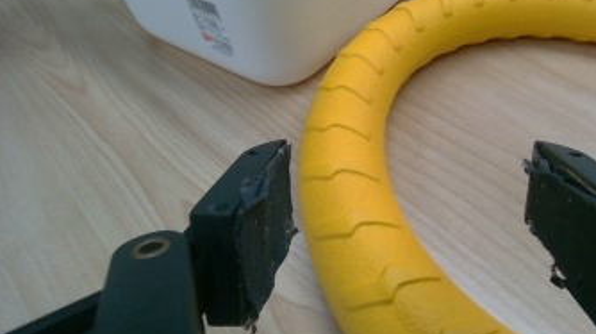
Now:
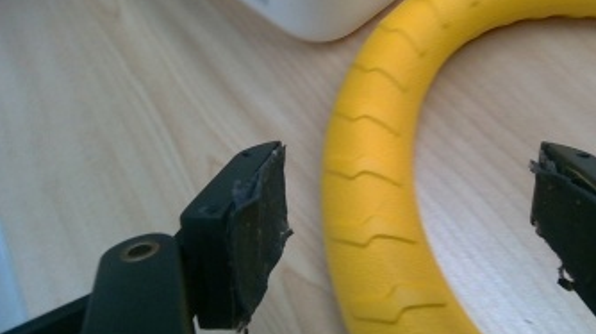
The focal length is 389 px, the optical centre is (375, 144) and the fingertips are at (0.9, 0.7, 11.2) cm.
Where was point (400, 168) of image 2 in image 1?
[375, 166]
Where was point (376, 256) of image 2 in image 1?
[362, 242]
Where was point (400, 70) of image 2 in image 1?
[363, 86]
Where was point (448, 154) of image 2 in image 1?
[420, 164]
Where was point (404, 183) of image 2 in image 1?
[380, 178]
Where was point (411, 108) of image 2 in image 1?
[378, 116]
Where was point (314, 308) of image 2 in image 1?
[307, 330]
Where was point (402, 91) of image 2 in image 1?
[367, 103]
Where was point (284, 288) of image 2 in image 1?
[273, 316]
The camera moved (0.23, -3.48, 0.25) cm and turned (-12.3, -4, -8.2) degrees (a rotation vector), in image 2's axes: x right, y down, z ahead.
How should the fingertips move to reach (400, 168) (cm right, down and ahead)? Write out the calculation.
Match in image 1: (375, 166)
Lens distortion: small
Corrected for the turn = (375, 166) rotated by (12.3, 4, 8.2) degrees = (405, 84)
Disparity in y = 84 - 168 = -84 px
Pixels from centre = 84 - 144 = -60 px
Depth = (focal length * move down - pixels from centre * move ahead) / disparity = (389 * (-3.48) - (-60) * 0.25) / (-84) = (-1353.72 - (-15)) / (-84) = -1338.72 / (-84) = 15.9 cm
Right of the camera = (x - centre x) * depth / focal length = (400 - 375) * 15.9 / 389 = 1.0 cm
Down from the camera = (y - centre y) * depth / focal length = (168 - 144) * 15.9 / 389 = 1.0 cm
From the fingertips = (right, down, depth) - fingertips = (1.0, 1.0, 15.9) - (0.9, 0.7, 11.2) = (0.1, 0.3, 4.7) cm
Between the fingers? no
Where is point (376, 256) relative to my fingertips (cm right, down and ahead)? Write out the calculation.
Match in image 1: (362, 242)
Lens distortion: small
Corrected for the turn = (362, 242) rotated by (12.3, 4, 8.2) degrees = (382, 156)
Disparity in y = 156 - 256 = -100 px
Pixels from centre = 156 - 144 = 12 px
Depth = (focal length * move down - pixels from centre * move ahead) / disparity = (389 * (-3.48) - 12 * 0.25) / (-100) = (-1353.72 - 3) / (-100) = -1356.72 / (-100) = 13.6 cm
Right of the camera = (x - centre x) * depth / focal length = (376 - 375) * 13.6 / 389 = 0.0 cm
Down from the camera = (y - centre y) * depth / focal length = (256 - 144) * 13.6 / 389 = 3.9 cm
From the fingertips = (right, down, depth) - fingertips = (0.0, 3.9, 13.6) - (0.9, 0.7, 11.2) = (-0.9, 3.2, 2.4) cm
Between the fingers? no
